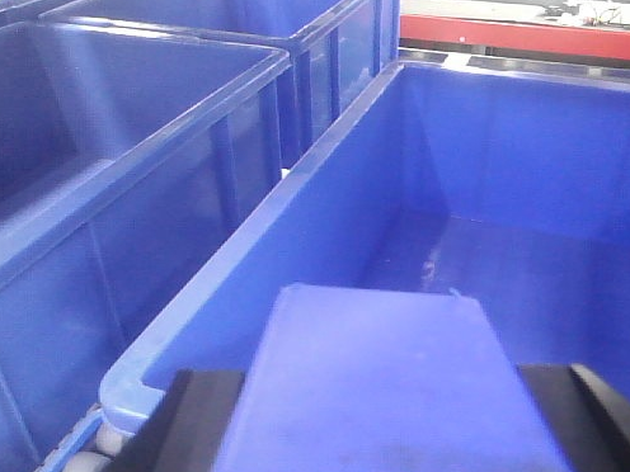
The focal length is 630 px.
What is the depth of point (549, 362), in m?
0.520
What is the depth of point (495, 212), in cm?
68.1
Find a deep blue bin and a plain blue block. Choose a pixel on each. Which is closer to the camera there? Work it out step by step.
Deep blue bin: pixel (5, 0), depth ≈ 75.0 cm
Plain blue block: pixel (389, 440), depth ≈ 7.3 cm
Compare the depths: 7.3 < 75.0
Answer: plain blue block
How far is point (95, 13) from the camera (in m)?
0.839
